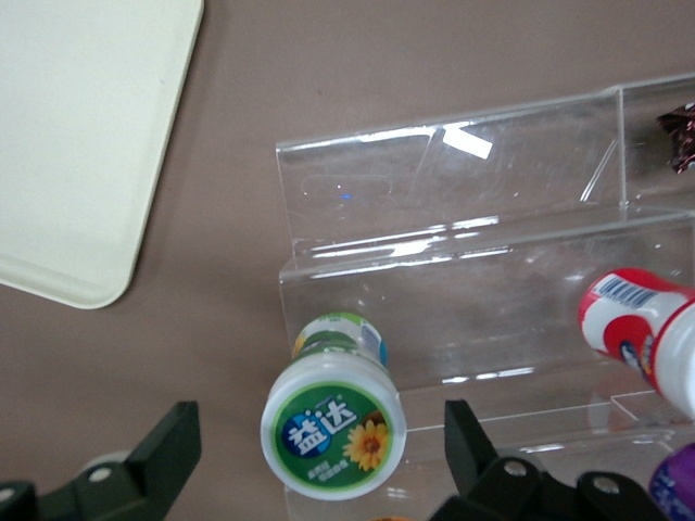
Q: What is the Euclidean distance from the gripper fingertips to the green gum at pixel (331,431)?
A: about 1.0 centimeters
